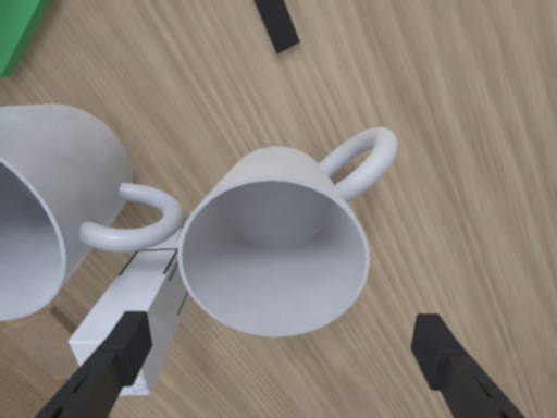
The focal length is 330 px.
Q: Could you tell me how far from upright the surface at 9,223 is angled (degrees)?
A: 6 degrees
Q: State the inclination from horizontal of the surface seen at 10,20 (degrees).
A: 0 degrees
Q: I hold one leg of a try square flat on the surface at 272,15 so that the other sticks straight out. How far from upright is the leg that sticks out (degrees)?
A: 0 degrees
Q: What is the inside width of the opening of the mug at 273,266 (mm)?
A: 82 millimetres
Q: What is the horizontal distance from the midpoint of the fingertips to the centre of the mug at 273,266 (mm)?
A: 11 millimetres
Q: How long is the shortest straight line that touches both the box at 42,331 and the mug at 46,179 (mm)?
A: 81 millimetres
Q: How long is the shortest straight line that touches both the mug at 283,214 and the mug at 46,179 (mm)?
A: 9 millimetres
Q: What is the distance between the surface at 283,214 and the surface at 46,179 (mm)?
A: 127 millimetres
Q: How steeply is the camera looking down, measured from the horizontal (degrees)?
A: 64 degrees
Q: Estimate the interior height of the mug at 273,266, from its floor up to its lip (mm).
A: 68 millimetres
